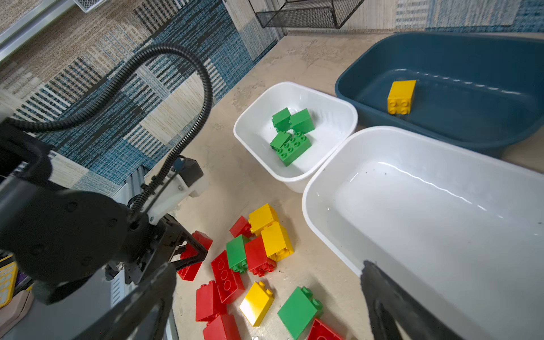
In this shot, the vertical image direction of the green lego @ x=301, y=308 with respect to the yellow lego @ x=401, y=93 is down.
The gripper backs away from the green lego @ x=301, y=308 by moving to the left.
Since the blue tub @ x=478, y=74 won't move, the green lego @ x=301, y=308 must go to the right in the image to meet it.
Carrying the green lego @ x=301, y=308 to the yellow lego @ x=401, y=93 means a horizontal move to the right in the frame.
Vertical direction of the green lego @ x=301, y=308 from the blue tub @ x=478, y=74 in the frame: down
